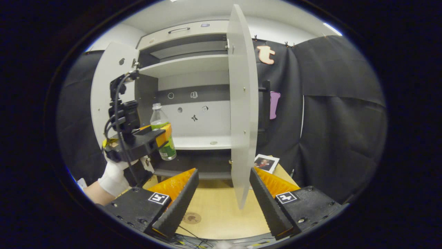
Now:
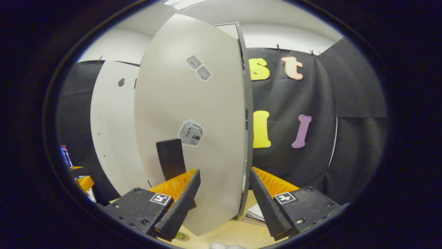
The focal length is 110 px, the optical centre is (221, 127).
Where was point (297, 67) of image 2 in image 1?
[270, 54]
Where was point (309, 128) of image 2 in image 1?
[279, 103]
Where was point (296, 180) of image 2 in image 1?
[272, 149]
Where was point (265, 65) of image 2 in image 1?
hidden
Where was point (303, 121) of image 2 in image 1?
[273, 96]
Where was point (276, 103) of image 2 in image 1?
hidden
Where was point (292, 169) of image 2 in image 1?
[267, 139]
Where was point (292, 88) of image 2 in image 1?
[263, 70]
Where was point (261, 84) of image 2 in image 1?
hidden
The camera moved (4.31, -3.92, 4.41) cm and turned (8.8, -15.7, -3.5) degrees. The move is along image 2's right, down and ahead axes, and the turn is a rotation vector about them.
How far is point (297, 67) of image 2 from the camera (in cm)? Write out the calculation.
Same point in image 1: (270, 54)
Lens distortion: too large to triangulate
Depth by eye ≈ 26.1 cm
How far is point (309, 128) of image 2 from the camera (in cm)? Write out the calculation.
Same point in image 1: (279, 103)
Lens distortion: too large to triangulate
Depth by eye ≈ 27.2 cm
